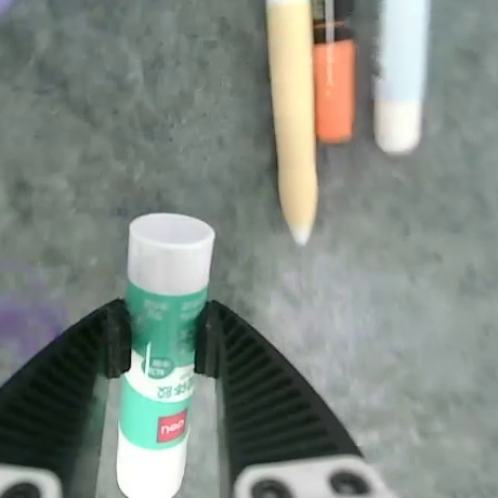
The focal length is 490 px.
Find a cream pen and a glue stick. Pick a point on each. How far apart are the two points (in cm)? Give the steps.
Cream pen: pixel (288, 0), depth ≈ 12.3 cm
Glue stick: pixel (170, 246), depth ≈ 11.5 cm
Difference in the image plane ≈ 6.8 cm
Depth difference = 12.3 - 11.5 = 0.8 cm
Total distance = √(difference in the image plane² + depth difference²) = √(6.8² + 0.8²) = 6.8 cm
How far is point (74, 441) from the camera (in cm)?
8.6
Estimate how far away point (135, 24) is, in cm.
13.4
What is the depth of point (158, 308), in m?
0.122
